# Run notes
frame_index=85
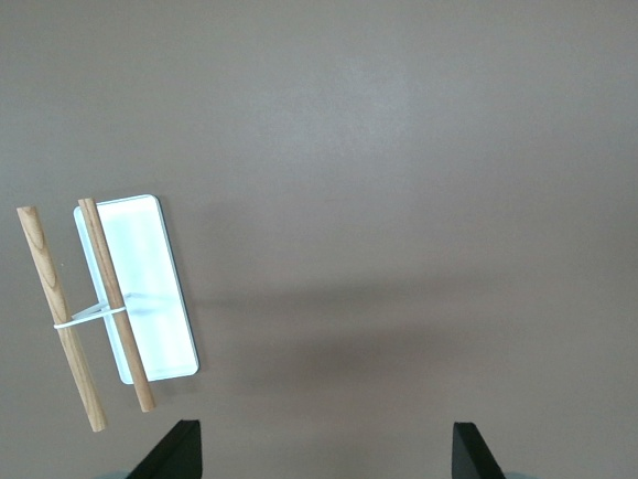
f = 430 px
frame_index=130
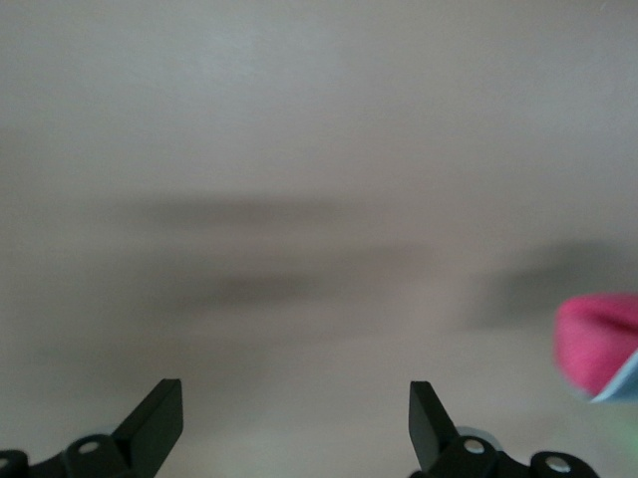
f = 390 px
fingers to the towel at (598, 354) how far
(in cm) Close to 35.7 centimetres.
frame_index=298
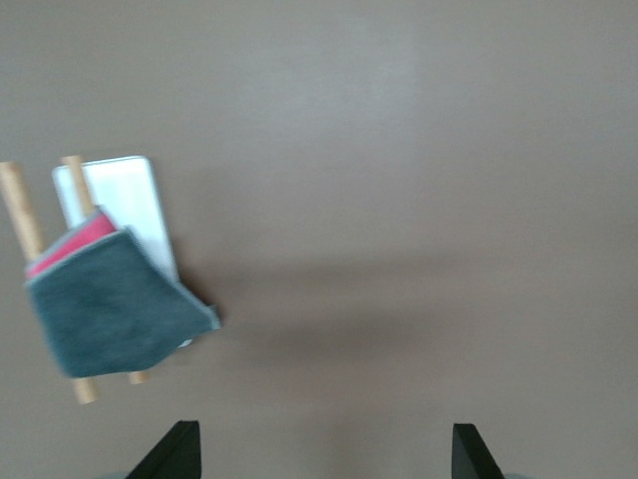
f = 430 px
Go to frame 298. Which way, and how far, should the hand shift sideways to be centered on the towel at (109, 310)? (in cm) Just about 23.8 centimetres to the left.
